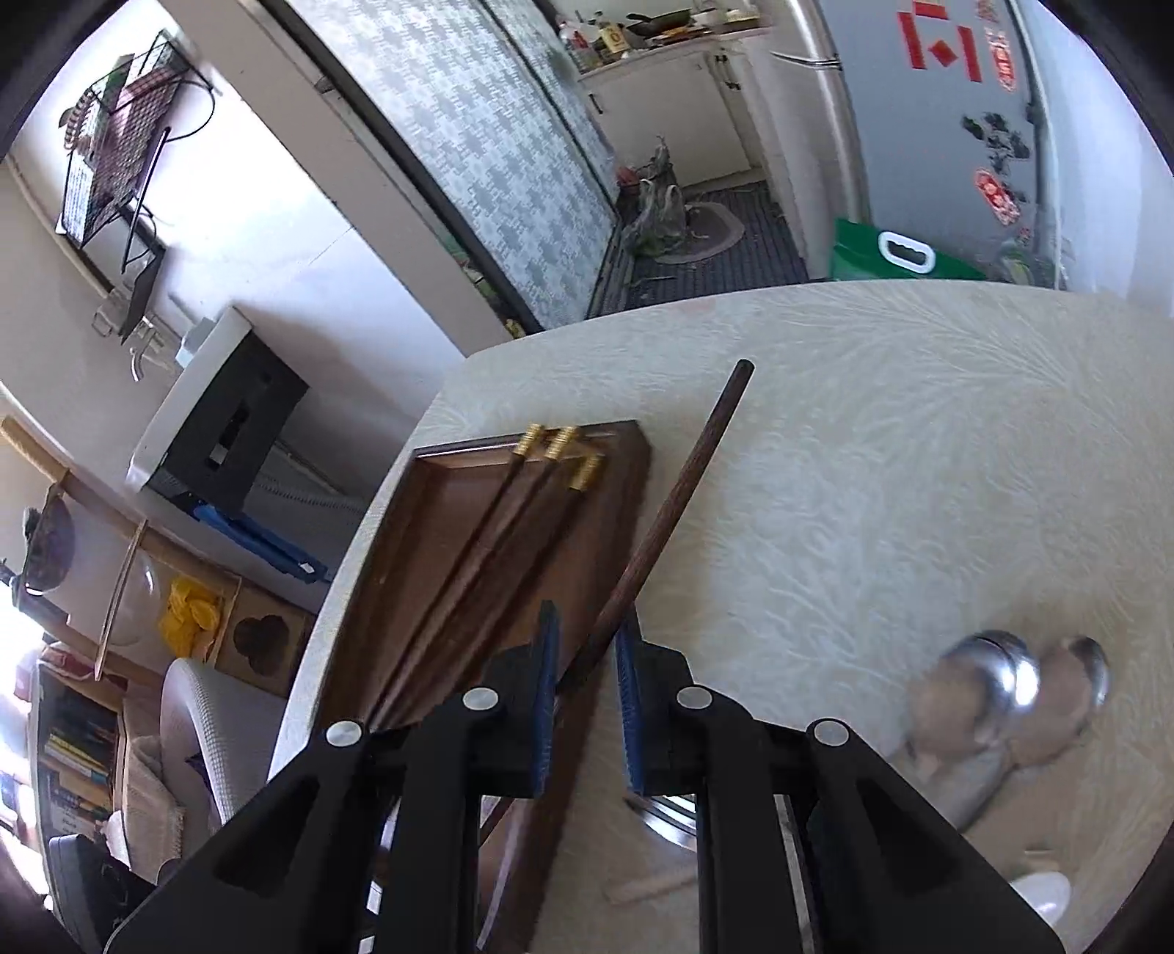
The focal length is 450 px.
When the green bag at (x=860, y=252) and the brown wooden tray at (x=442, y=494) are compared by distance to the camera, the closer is the brown wooden tray.
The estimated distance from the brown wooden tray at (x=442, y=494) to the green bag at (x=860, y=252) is 72 centimeters.
